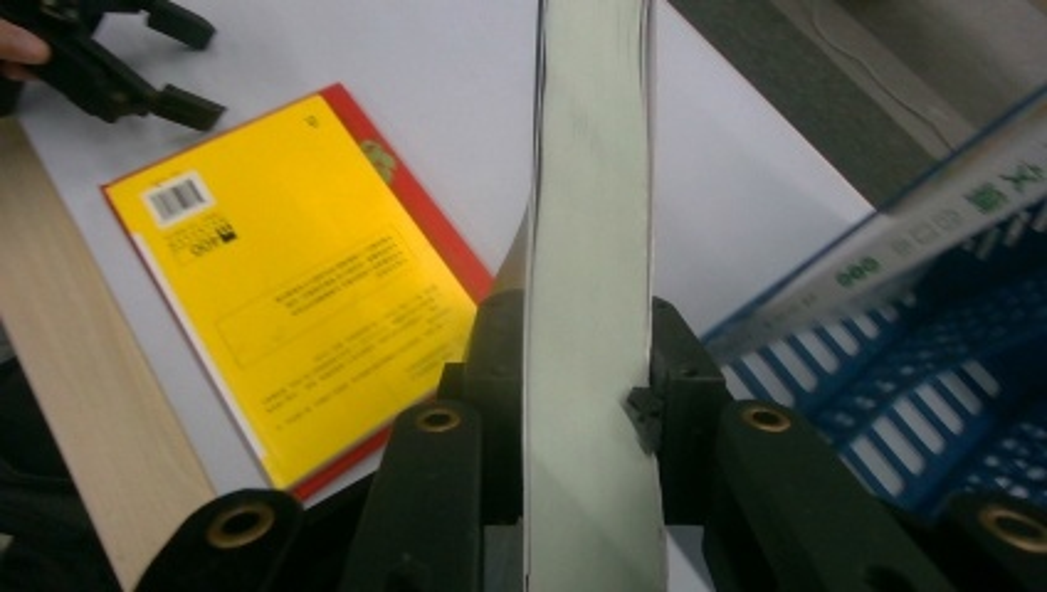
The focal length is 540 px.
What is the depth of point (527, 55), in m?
0.448
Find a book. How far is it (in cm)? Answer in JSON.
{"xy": [317, 272], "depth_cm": 32.2}
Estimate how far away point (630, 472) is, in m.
0.075
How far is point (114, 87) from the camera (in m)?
0.321
